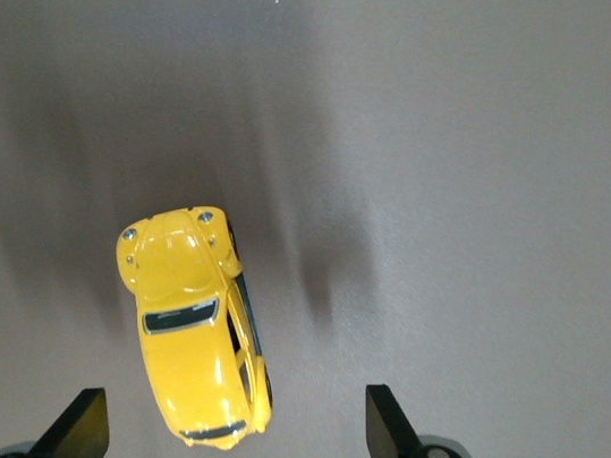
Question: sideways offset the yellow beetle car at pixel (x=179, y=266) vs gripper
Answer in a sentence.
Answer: In the left-right direction, the yellow beetle car at pixel (x=179, y=266) is displaced from the claw by 2.0 cm to the left.

